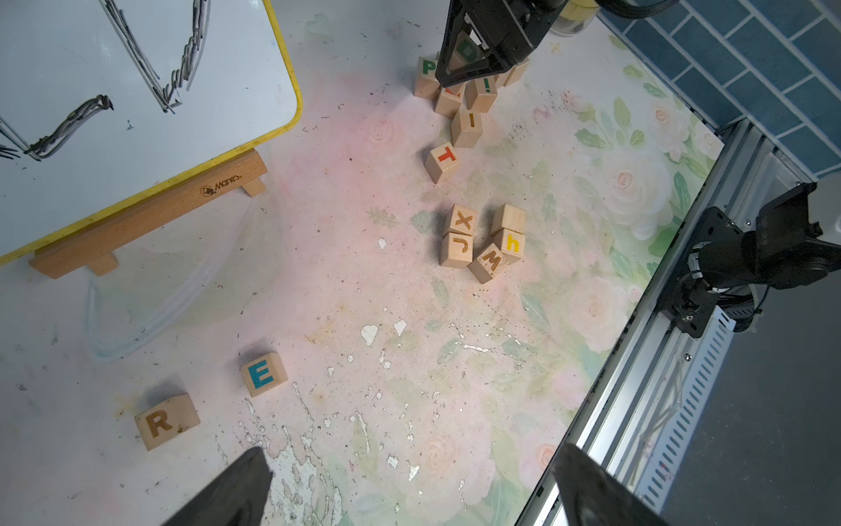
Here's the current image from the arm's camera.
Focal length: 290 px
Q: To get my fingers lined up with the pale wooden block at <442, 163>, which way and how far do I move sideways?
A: 37 mm to the right
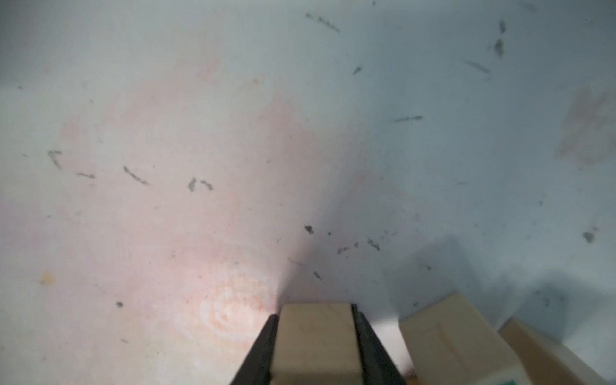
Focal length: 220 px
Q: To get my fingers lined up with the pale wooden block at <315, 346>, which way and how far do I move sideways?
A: 3 mm to the left
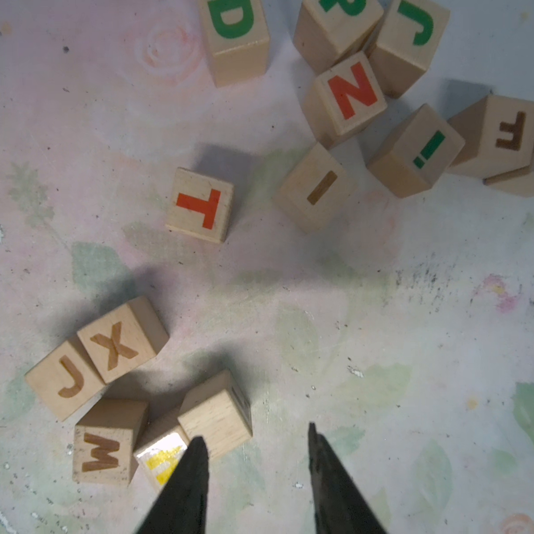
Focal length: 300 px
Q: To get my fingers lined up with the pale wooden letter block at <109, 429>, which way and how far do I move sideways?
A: 78 mm to the left
